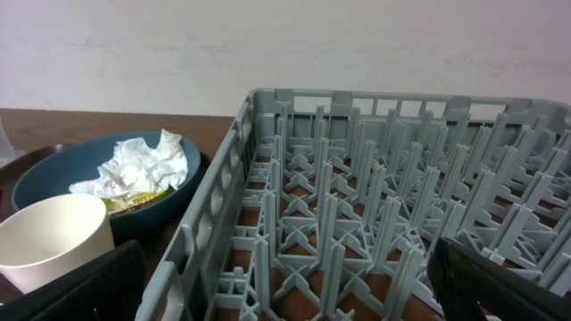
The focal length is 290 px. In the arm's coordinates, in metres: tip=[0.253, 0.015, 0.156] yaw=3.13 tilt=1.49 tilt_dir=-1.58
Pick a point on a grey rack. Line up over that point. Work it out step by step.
Grey rack: at (357, 205)
Going straight down, the gripper lands: below the image
Error right in the image ≈ 0.091 m
Error up in the image ≈ 0.228 m
Image right, in the arm's axes = (cos(yaw), sin(yaw)) = (cos(3.13), sin(3.13)) = (-1.000, 0.012)
Image up, in the arm's axes = (-sin(yaw), cos(yaw)) = (-0.012, -1.000)
Move = error right × image right + error up × image up = 0.091 × (-1.000, 0.012) + 0.228 × (-0.012, -1.000) = (-0.094, -0.227) m
Goal = tip + move = (0.253, 0.015) + (-0.094, -0.227) = (0.159, -0.212) m
Distance to move = √((-0.094)² + (-0.227)²) = 0.246 m
Lined up already (within 0.02 m)? 0.246 ≥ 0.02, so no
